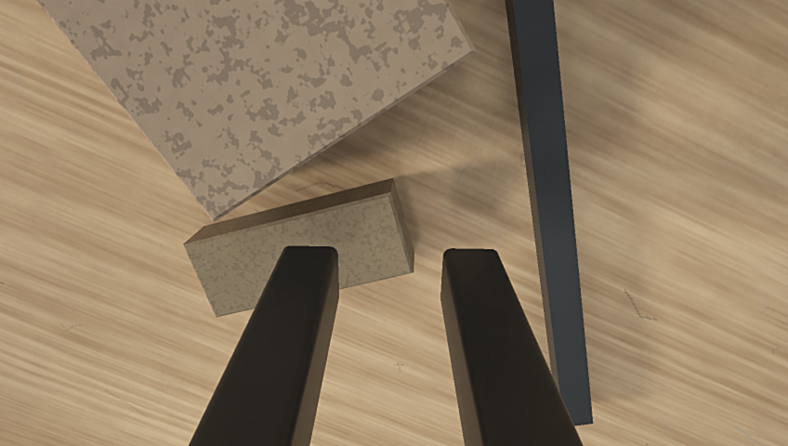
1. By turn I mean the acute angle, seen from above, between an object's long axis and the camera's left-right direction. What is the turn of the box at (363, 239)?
approximately 15 degrees
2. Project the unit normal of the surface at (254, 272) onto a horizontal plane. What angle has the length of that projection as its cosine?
approximately 90 degrees
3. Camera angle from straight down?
approximately 21 degrees
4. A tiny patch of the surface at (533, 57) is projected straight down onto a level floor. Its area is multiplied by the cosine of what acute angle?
approximately 0 degrees
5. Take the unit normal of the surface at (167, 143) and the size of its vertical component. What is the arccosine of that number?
approximately 0 degrees
